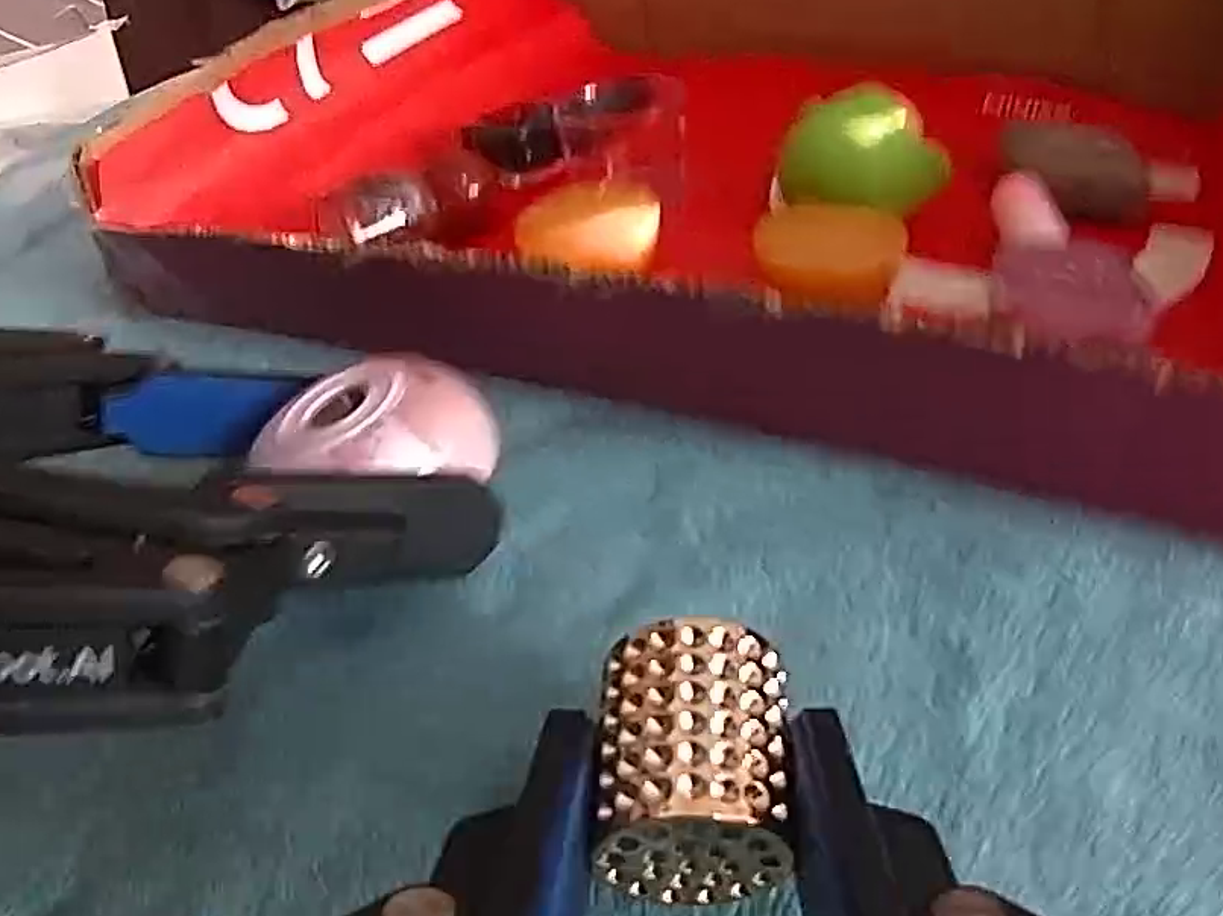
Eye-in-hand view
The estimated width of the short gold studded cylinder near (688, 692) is 1 inch.
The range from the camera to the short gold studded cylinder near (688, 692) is 5 inches.
